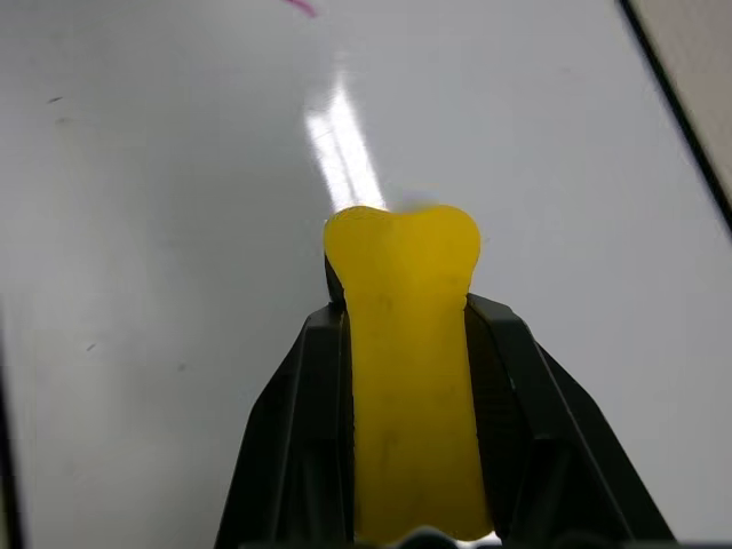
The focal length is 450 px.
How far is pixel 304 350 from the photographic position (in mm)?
74

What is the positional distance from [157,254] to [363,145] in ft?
0.195

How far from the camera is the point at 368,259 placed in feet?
0.300

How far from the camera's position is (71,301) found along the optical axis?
105 millimetres

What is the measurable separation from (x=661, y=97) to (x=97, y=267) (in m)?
0.164

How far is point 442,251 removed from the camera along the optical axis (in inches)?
3.69

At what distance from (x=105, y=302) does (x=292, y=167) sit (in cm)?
5.6

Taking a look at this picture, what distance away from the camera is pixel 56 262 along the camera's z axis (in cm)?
10.6

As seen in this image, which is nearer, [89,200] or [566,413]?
[566,413]

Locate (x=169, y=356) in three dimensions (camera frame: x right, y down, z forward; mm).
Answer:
(-44, 19, 104)

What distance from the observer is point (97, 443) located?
0.099 meters

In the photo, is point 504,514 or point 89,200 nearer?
point 504,514

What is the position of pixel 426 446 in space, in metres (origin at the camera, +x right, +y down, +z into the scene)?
(0.011, 0.030, 0.078)

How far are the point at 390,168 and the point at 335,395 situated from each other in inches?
2.90

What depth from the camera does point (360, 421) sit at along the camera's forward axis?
7.8 cm

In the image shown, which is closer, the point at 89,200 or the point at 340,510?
the point at 340,510

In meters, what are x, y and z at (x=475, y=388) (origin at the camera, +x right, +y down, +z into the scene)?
(0.021, 0.020, 0.080)

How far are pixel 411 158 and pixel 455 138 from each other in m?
0.014

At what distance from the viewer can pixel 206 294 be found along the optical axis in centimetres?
10.8

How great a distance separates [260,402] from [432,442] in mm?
31

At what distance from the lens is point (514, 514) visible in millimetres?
66
